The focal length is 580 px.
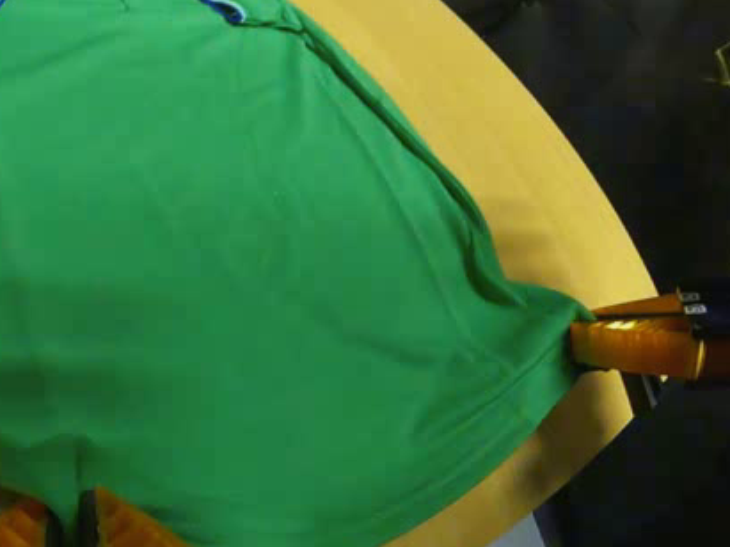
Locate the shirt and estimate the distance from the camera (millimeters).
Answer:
[139, 226], 217 millimeters

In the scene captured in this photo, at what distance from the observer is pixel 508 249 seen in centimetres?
40.1

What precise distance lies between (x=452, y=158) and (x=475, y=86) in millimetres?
194

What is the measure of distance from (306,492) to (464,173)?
0.962 feet

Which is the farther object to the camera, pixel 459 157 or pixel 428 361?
pixel 459 157

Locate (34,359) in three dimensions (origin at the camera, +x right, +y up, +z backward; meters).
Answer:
(-0.108, -0.034, -0.163)

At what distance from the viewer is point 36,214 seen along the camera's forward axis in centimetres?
19.1

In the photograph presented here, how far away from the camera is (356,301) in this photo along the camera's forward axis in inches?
10.47

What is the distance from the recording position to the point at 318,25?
40.8 centimetres

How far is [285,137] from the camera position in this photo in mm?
304

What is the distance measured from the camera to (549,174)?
0.547 metres

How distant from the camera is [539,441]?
0.326 metres

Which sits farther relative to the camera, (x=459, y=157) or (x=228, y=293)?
(x=459, y=157)

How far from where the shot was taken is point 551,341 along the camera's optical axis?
1.089 feet

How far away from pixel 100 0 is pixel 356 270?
24.5 cm

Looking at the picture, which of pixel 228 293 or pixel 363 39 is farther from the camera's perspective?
pixel 363 39

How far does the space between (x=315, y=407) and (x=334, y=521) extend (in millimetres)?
53

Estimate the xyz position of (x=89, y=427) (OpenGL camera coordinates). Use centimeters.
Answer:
(-8.6, -5.9, -16.4)
